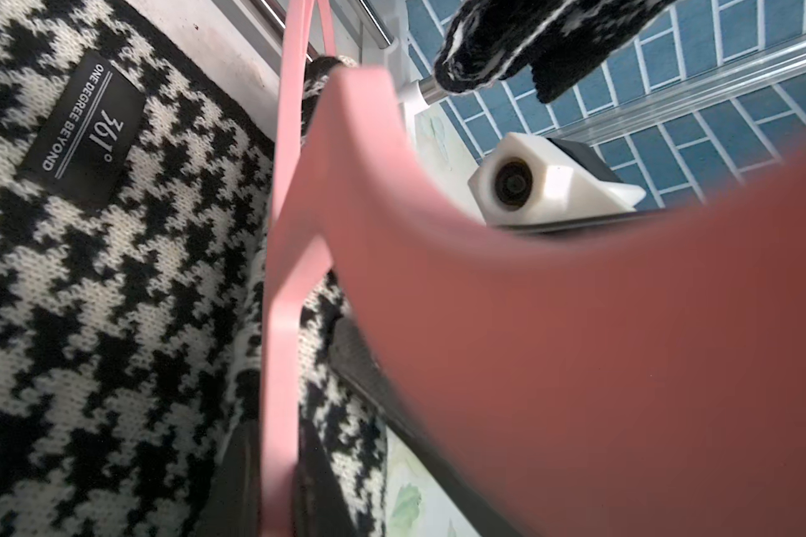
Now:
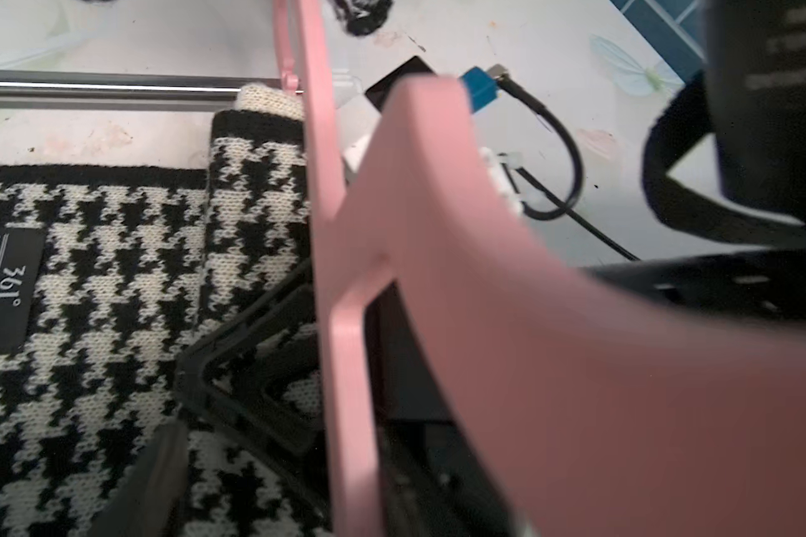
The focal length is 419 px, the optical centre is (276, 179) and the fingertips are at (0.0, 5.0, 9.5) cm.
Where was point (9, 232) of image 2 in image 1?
[112, 71]
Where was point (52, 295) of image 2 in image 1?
[138, 173]
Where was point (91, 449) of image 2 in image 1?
[144, 368]
